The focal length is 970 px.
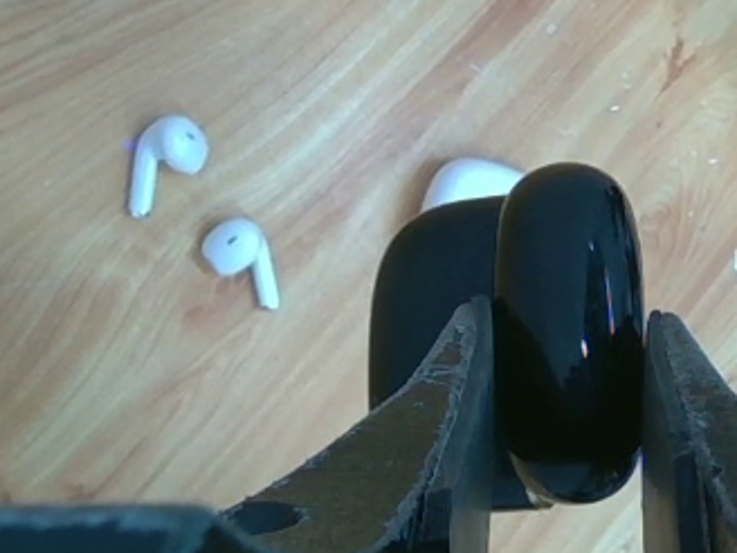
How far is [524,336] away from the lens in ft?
0.45

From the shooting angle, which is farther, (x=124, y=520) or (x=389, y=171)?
(x=389, y=171)

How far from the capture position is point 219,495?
12.74 inches

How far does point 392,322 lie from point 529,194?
0.106ft

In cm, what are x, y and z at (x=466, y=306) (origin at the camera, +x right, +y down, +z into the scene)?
(1.5, 0.4, 14.4)

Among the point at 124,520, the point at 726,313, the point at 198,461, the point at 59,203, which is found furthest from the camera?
the point at 726,313

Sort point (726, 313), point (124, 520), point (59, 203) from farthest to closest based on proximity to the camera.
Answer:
point (726, 313) > point (59, 203) > point (124, 520)

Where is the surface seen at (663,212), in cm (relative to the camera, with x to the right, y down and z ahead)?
(11.9, -2.5, 37.8)

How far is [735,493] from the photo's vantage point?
0.259ft

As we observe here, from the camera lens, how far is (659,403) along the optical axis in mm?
112

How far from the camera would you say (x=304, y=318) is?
1.079 ft

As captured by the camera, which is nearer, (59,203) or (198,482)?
(59,203)

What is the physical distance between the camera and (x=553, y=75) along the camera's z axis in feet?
1.16

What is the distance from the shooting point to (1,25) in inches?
11.44

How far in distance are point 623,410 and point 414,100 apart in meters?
0.22

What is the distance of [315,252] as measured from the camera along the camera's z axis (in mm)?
328

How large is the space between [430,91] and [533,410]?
219mm

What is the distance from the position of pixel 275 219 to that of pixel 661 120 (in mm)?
160

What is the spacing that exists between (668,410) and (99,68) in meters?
0.24

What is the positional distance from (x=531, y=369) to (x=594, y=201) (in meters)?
0.03

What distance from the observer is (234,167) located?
12.46 inches

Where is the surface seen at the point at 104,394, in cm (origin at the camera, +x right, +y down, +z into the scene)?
(-7.4, 3.4, 30.9)

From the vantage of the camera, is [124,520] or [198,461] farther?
[198,461]
